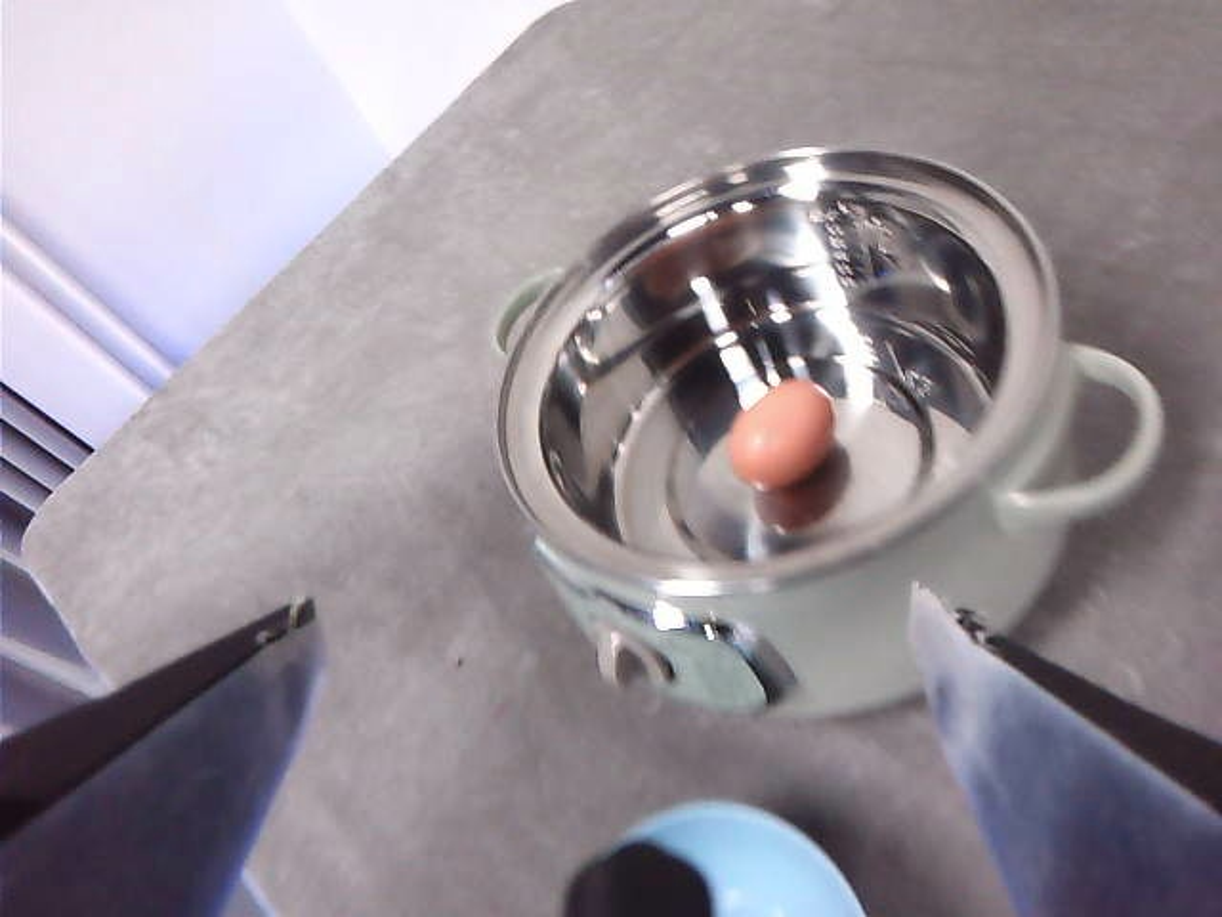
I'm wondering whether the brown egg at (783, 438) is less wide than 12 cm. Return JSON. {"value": true}
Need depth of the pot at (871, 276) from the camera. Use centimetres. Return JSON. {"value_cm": 42.1}
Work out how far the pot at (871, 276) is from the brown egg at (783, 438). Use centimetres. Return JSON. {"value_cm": 9.9}
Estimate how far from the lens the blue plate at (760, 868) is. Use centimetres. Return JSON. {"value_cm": 34.3}
